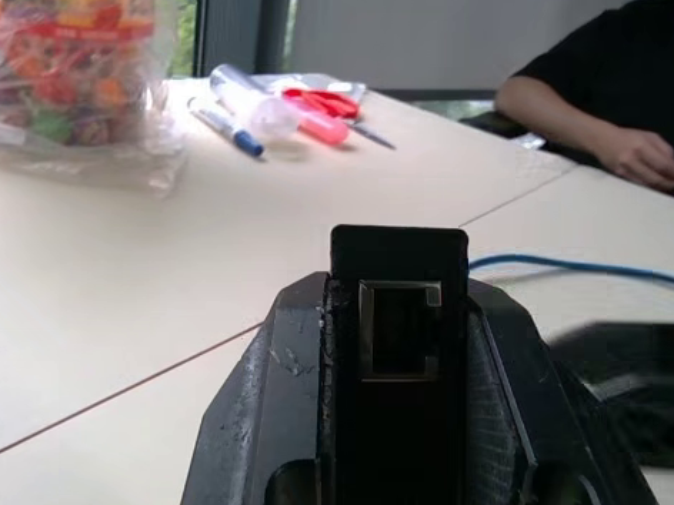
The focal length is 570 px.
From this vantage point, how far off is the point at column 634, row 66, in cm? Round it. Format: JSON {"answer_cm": 92}
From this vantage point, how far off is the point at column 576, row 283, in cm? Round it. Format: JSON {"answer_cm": 36}
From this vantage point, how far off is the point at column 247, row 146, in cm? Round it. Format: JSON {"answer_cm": 47}
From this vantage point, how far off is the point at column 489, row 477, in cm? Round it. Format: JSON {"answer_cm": 7}
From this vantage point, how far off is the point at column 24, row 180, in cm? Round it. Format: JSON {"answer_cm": 35}
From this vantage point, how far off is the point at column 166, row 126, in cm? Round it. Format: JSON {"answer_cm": 45}
